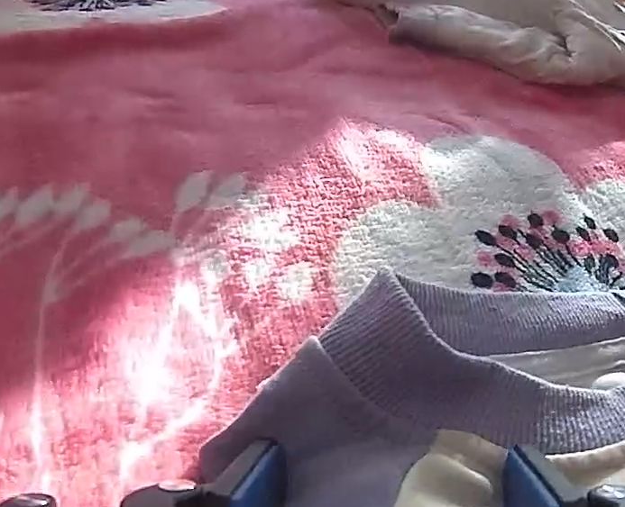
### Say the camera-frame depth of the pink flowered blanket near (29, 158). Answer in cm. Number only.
24.1

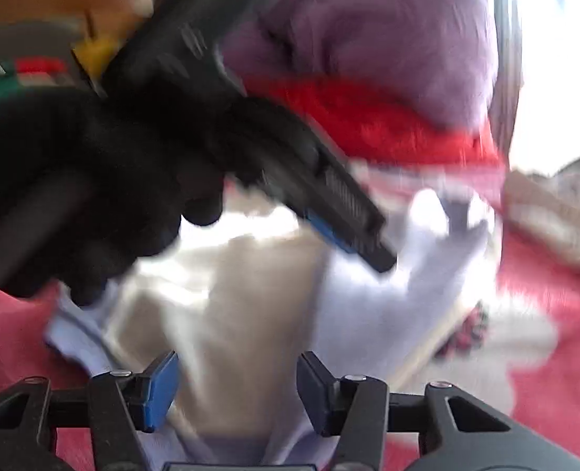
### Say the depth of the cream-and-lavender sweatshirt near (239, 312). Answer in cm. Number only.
24.2

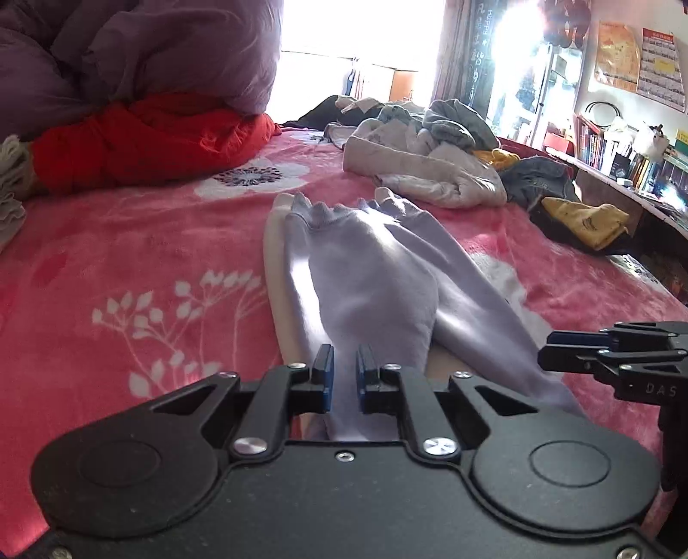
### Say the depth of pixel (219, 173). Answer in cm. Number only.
50.2

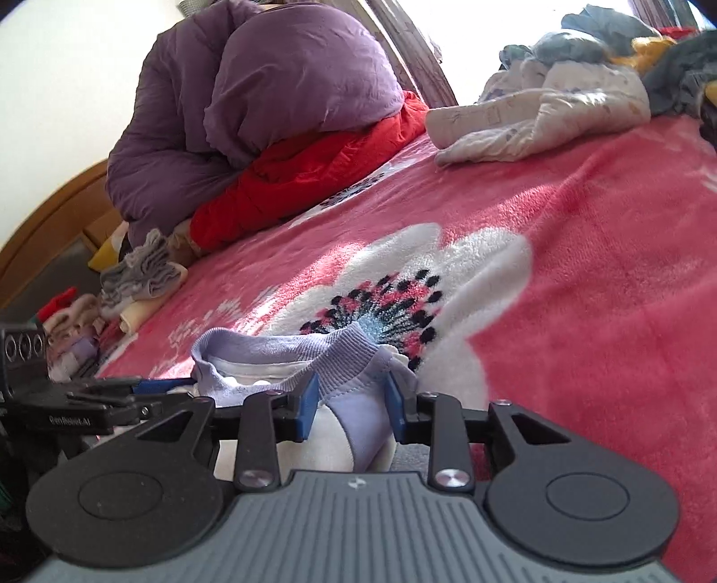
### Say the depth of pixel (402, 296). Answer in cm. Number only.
21.1

